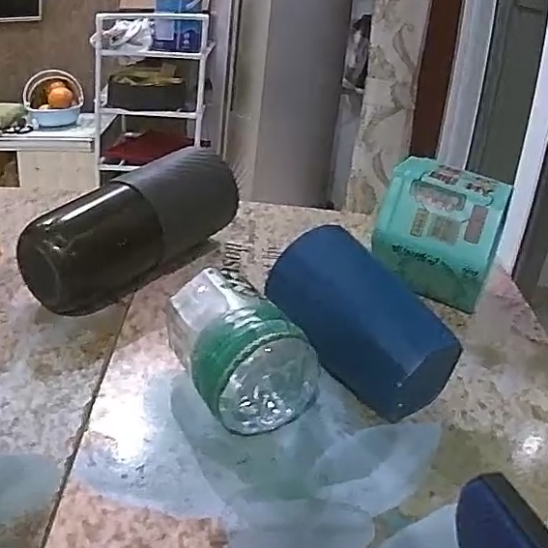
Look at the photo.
Locate a black tumbler and estimate the distance from the camera (centimetres).
Answer:
<128, 234>, 40 cm
At which pixel can you see a teal box, and how far away, in centimetres?
Answer:
<442, 232>, 40 cm
